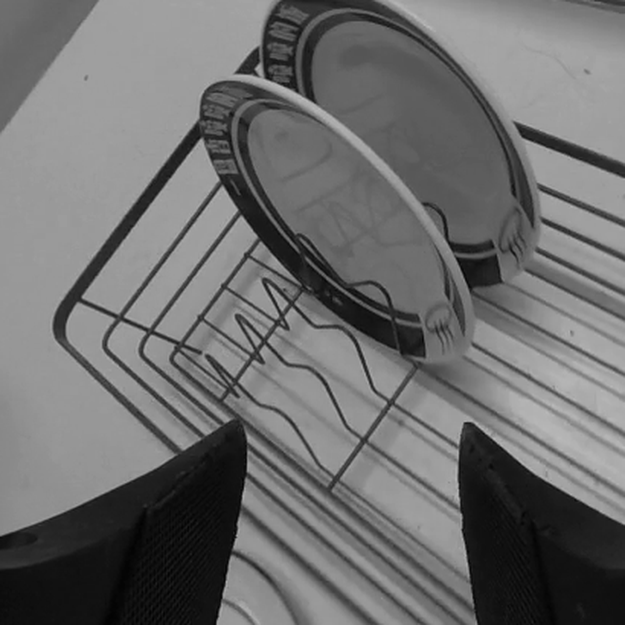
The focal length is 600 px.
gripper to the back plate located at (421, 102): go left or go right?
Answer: right
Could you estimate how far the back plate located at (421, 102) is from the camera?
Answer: around 12.6 inches
